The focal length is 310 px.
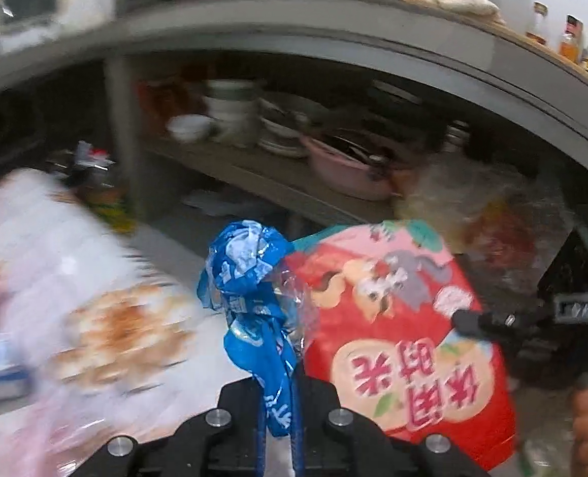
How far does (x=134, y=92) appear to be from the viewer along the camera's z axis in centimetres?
82.1

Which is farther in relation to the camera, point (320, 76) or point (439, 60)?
point (320, 76)

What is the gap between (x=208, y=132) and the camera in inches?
33.99

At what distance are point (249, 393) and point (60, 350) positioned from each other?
21.3cm

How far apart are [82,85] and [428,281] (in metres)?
1.464

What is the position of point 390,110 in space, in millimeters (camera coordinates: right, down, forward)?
(265, -356, 777)

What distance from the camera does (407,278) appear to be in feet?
0.602

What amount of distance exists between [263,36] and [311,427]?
1.945ft

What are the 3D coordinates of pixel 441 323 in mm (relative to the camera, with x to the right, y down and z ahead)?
(91, 49, 171)

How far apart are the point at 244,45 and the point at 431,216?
0.484 metres

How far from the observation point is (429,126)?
0.776 meters

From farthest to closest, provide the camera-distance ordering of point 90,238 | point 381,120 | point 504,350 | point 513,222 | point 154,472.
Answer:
point 381,120
point 513,222
point 90,238
point 504,350
point 154,472

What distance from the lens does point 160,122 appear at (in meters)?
0.884

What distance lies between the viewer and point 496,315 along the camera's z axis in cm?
16.4

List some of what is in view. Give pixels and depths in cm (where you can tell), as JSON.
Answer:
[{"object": "pink basin", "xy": [349, 164], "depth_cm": 60.4}, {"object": "patterned white cloth", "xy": [34, 256], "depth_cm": 27.6}, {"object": "crumpled blue plastic wrapper", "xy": [252, 286]}]

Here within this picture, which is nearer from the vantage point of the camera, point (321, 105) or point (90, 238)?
point (90, 238)

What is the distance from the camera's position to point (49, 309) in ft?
0.734

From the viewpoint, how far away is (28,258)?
0.272 m
